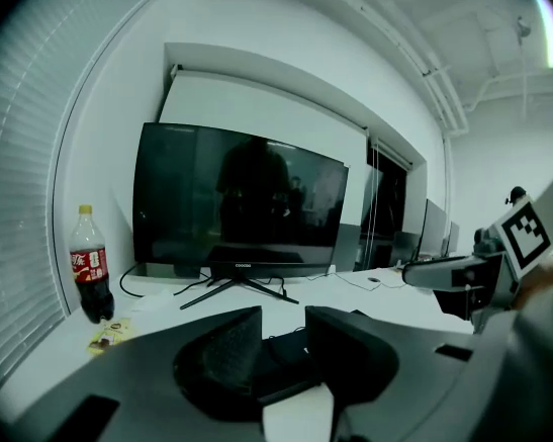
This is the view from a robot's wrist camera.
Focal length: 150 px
Is the keyboard near 286,352 or is the point at 369,259 the farther one from the camera? Reply in plain English. Answer: The farther one is the point at 369,259.
The point at 176,138 vs the point at 368,230, which is nearer the lens? Reply in plain English. Answer: The closer one is the point at 176,138.
Depth comparison between the point at 351,257 and the point at 253,298: which is farther? Reply in plain English. Answer: The point at 351,257 sits farther back.
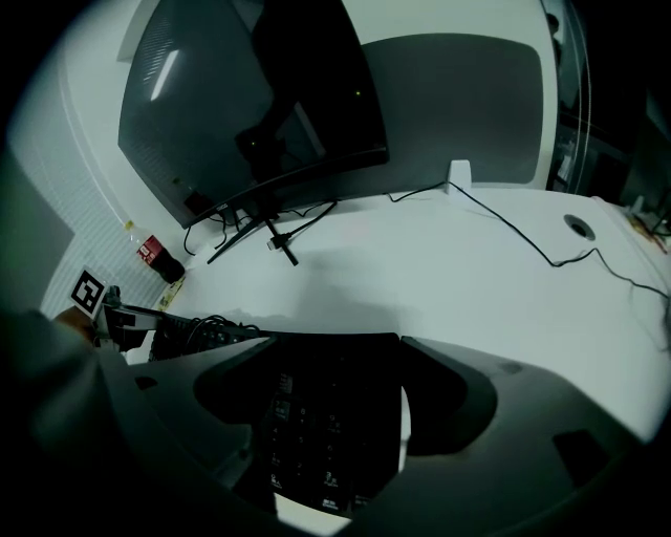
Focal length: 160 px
Is the point at 388,181 or is the point at 404,291 the farther one from the camera? Reply in plain English. Answer: The farther one is the point at 388,181.
The point at 368,170 vs the point at 311,131, which is nearer the lens? Reply in plain English. Answer: The closer one is the point at 311,131.
Depth comparison between the point at 235,219 and the point at 353,192: which is farther? Reply in plain English. Answer: The point at 235,219 sits farther back.
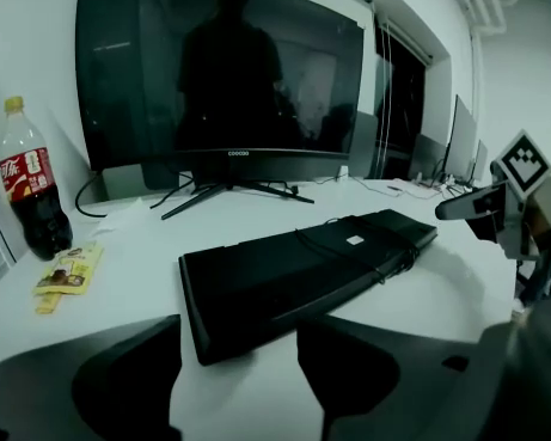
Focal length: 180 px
Is the point at 253,281 or is the point at 182,110 the farther one from the camera? Reply in plain English. Answer: The farther one is the point at 182,110.
The point at 368,242 vs the point at 338,261, which is nearer the lens? Reply in plain English. Answer: The closer one is the point at 338,261.
Depth comparison between the point at 379,171 and the point at 124,298: which is farther? Reply in plain English. Answer: The point at 379,171 sits farther back.
